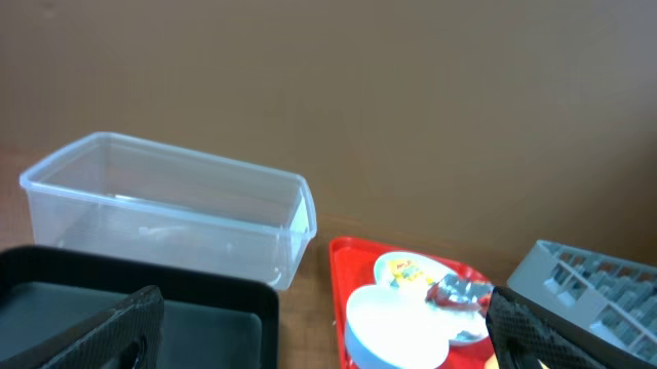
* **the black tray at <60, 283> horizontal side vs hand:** left
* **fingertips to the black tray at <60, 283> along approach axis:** 7 in
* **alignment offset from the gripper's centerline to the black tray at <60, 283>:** left: 11 in / down: 7 in
